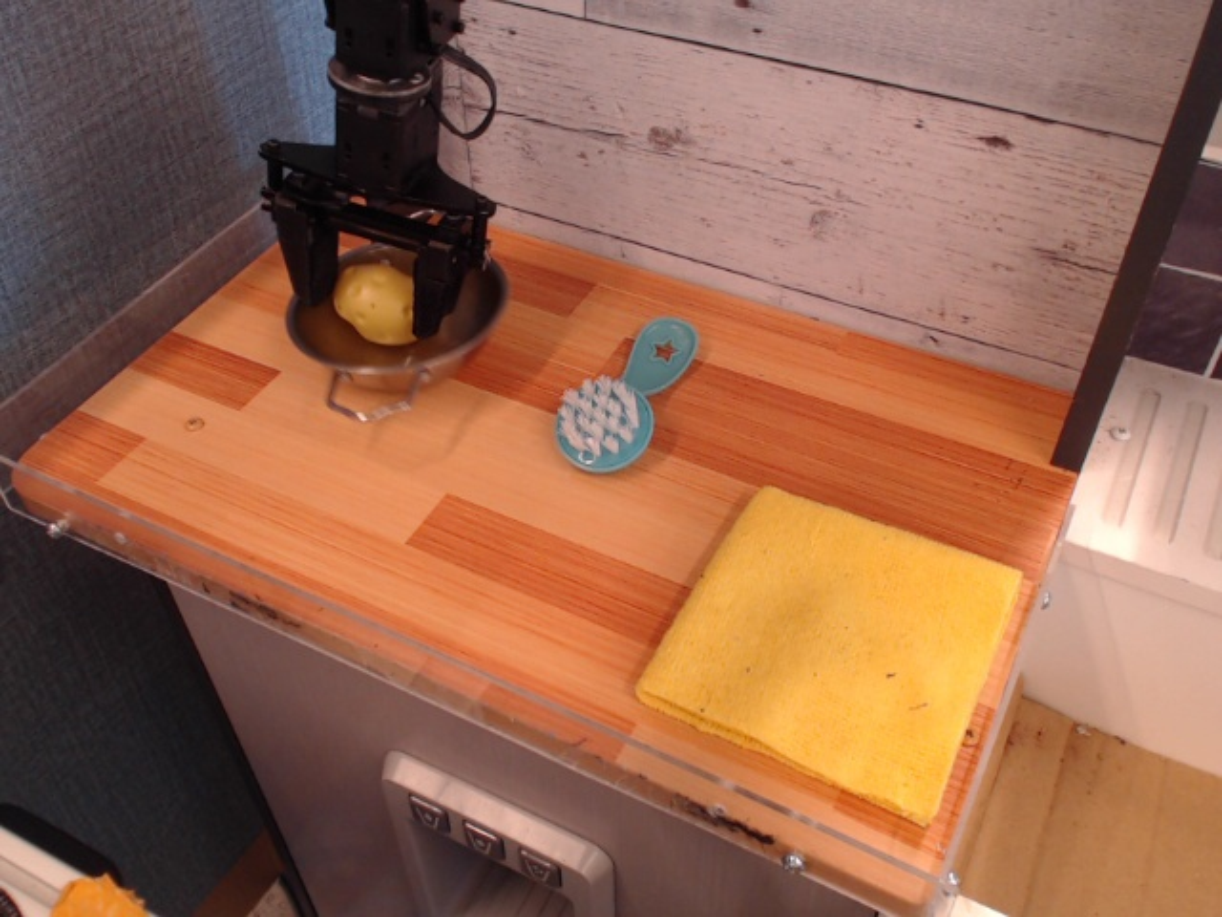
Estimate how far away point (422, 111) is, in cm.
47.3
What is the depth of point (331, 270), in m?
0.53
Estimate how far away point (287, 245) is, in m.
0.50
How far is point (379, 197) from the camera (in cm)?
47.4
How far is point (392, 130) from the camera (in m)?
0.46
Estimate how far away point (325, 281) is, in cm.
52.8
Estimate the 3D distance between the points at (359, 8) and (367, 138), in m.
0.05
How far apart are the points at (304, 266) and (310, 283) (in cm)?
1.1
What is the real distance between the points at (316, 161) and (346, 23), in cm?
6.8
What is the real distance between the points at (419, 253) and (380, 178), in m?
0.03
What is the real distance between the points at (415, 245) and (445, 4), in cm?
9.8
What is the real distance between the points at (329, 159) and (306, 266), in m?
0.05
